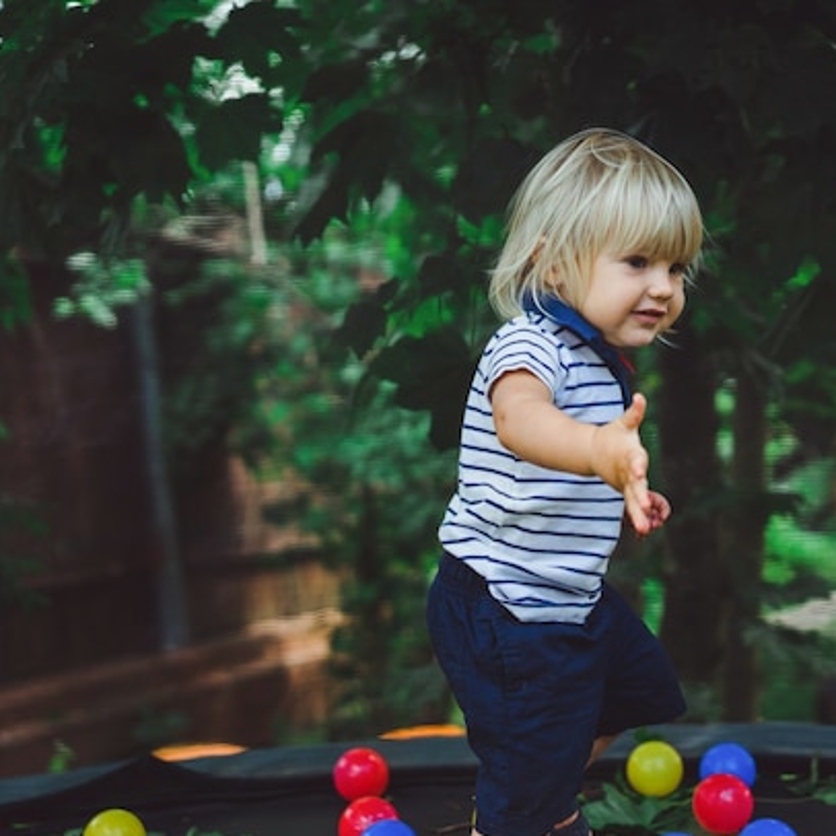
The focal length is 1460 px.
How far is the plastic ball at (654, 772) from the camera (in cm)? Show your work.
Edges: (654, 739), (654, 797)
Physical size ≈ 8.9 cm
Size in the image = 797 - 739 = 58 px
Depth = focal length × physical size / size in the image = 1460 × 8.9 / 58 = 224.0 cm
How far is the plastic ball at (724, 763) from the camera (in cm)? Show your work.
Edges: (698, 766), (756, 765)
Physical size ≈ 8.9 cm
Size in the image = √((756 - 698)² + (766 - 765)²) = 58 px
Depth = focal length × physical size / size in the image = 1460 × 8.9 / 58 = 224.0 cm
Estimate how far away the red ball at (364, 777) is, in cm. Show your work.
Edges: (332, 774), (389, 774)
Physical size ≈ 9.1 cm
Size in the image = 389 - 332 = 57 px
Depth = focal length × physical size / size in the image = 1460 × 9.1 / 57 = 233.1 cm
